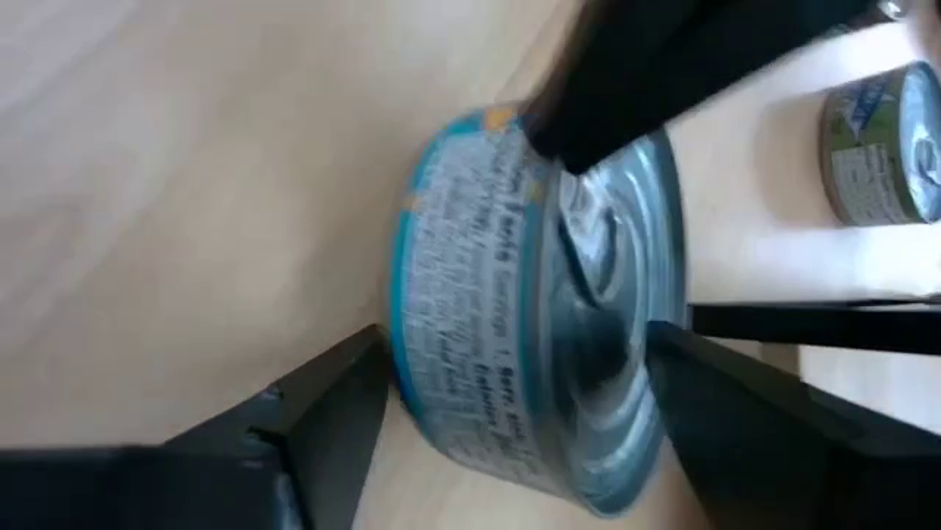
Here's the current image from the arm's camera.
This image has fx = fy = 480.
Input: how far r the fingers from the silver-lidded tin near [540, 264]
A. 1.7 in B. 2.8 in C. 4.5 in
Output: A
